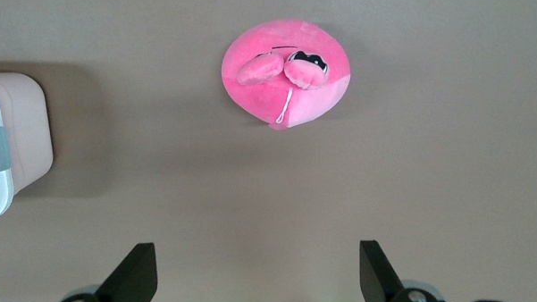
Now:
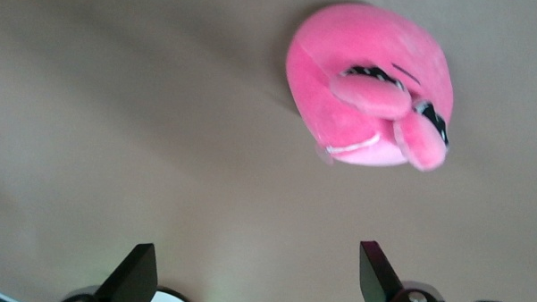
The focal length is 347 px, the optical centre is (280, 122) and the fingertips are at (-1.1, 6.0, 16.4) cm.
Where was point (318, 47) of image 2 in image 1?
[230, 69]
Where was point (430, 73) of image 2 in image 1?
[302, 38]
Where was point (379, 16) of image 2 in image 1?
[254, 30]
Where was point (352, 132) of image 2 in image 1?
[277, 99]
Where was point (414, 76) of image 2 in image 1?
[289, 45]
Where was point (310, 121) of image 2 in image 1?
[257, 113]
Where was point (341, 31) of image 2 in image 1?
[236, 51]
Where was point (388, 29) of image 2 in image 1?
[260, 33]
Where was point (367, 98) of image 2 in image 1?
[250, 70]
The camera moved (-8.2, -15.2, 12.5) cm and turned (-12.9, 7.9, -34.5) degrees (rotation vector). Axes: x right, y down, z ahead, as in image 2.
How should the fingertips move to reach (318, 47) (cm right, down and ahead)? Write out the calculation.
Same point in image 1: (230, 69)
Lens distortion: small
With the camera's turn undone = (230, 69) rotated by (12.9, -7.9, 34.5) degrees = (245, -49)
Parallax in y = -49 - 47 = -96 px
Pixels from centre = -49 - 122 = -171 px
Depth = (focal length × move down - pixels from centre × move ahead) / parallax = (347 × (-15.2) - (-171) × 12.5) / (-96) = (-5274.4 - (-2137.5)) / (-96) = -3136.9 / (-96) = 32.7 cm
Right of the camera = (x - centre x) × depth / focal length = (318 - 280) × 32.7 / 347 = 3.6 cm
Down from the camera = (y - centre y) × depth / focal length = (47 - 122) × 32.7 / 347 = -7.1 cm
From the fingertips = (right, down, depth) - fingertips = (3.6, -7.1, 32.7) - (-1.1, 6.0, 16.4) = (4.7, -13.1, 16.3) cm
Would closing now pinch that exact spot? no
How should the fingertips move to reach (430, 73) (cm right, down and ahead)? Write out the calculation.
Same point in image 1: (302, 38)
Lens distortion: small
With the camera's turn undone = (302, 38) rotated by (12.9, -7.9, 34.5) degrees = (327, -29)
Parallax in x = 327 - 430 = -103 px
Pixels from centre = 327 - 280 = 47 px
Depth = (focal length × move right - pixels from centre × move ahead) / parallax = (347 × (-8.2) - 47 × 12.5) / (-103) = (-2845.4 - 587.5) / (-103) = -3432.9 / (-103) = 33.3 cm
Right of the camera = (x - centre x) × depth / focal length = (430 - 280) × 33.3 / 347 = 14.4 cm
Down from the camera = (y - centre y) × depth / focal length = (73 - 122) × 33.3 / 347 = -4.7 cm
From the fingertips = (right, down, depth) - fingertips = (14.4, -4.7, 33.3) - (-1.1, 6.0, 16.4) = (15.5, -10.7, 16.9) cm
Would closing now pinch that exact spot? no
